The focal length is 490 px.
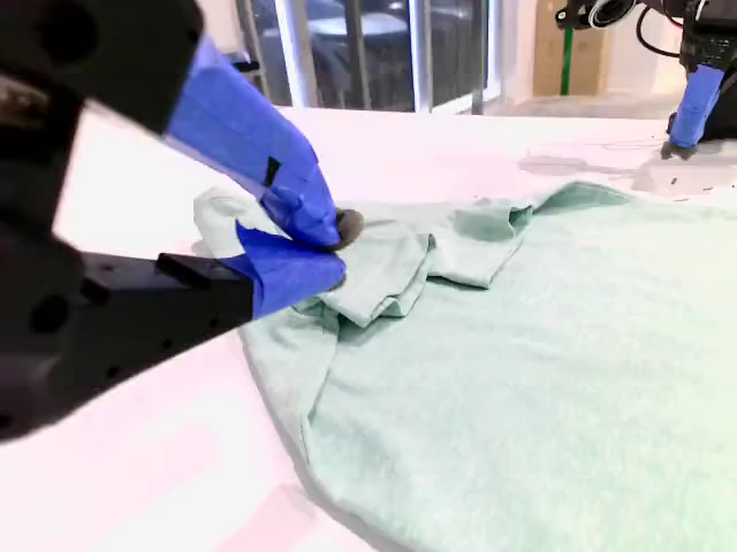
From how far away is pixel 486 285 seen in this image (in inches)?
8.31
